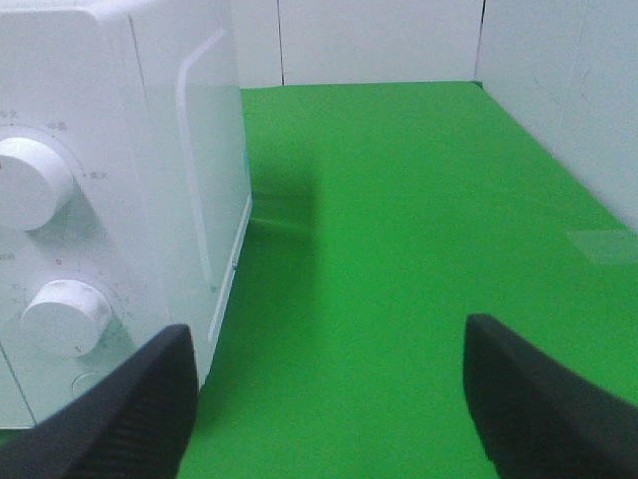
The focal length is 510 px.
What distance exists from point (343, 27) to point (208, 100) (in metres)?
0.583

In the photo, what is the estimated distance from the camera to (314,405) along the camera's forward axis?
1.085ft

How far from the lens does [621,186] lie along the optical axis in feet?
1.628

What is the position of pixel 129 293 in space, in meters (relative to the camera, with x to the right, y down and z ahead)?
(-0.095, 0.027, 0.256)

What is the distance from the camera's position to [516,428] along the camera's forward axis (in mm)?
93

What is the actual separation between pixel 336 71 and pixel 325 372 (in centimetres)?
67.1

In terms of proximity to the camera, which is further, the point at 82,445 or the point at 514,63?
the point at 514,63

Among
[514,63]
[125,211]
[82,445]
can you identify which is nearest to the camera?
[82,445]

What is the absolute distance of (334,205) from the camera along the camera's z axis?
0.546 metres

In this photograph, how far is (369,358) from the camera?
36.5 centimetres

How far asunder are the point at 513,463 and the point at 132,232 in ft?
0.638

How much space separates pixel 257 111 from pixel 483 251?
1.547 ft

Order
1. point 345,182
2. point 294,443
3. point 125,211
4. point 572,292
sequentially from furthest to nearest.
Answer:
point 345,182 > point 572,292 > point 294,443 > point 125,211

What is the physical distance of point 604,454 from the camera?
71 millimetres

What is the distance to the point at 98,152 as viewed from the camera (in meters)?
0.218

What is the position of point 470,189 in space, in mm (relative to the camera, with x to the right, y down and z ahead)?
(168, -56, 564)

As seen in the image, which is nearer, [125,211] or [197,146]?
[125,211]

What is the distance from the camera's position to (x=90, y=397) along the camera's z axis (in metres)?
0.084

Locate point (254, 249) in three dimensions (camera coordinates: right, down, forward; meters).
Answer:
(-0.061, 0.009, 0.477)

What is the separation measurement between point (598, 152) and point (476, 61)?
16.81 inches

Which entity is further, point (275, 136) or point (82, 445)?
point (275, 136)

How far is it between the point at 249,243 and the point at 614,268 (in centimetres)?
32.1

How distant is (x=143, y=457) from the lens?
97mm
